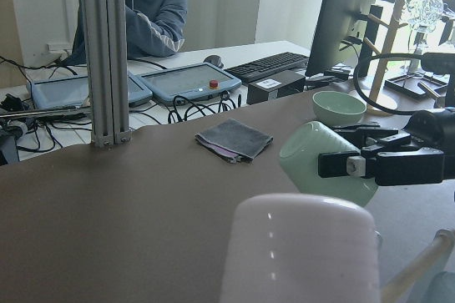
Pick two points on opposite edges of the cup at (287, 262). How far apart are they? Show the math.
True span ≈ 5.4 cm
Edge pixels: (225, 262), (377, 262)
Span in the image = 377 − 225 = 152 px
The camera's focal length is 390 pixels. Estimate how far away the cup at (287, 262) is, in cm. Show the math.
Depth = focal length × true span / span in the image = 390 × 5.4 / 152 = 13.9 cm
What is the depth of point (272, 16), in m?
2.64
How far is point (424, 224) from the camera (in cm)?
66.7
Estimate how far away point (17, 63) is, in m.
1.12
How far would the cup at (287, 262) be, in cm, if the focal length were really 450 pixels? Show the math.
Depth = focal length × true span / span in the image = 450 × 5.4 / 152 = 16.0 cm
